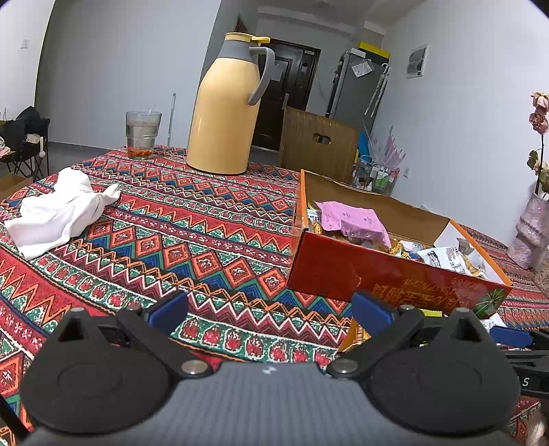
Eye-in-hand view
Tell me how far into the scene the spot at pixel (283, 16) sits, measured from the camera. [meters]
Answer:
3.26 m
Estimate depth: the spot at pixel (383, 92). [meters]
Answer:
2.48 m
How much distance separates the camera from the spot at pixel (68, 303), in meters?
Answer:
0.16 m
What's the range from the camera to the spot at pixel (383, 129), in meters?
Answer:
2.39 m
Please identify which of the spot at pixel (179, 85) and the spot at pixel (426, 241) is nearest the camera.
Answer:
the spot at pixel (426, 241)
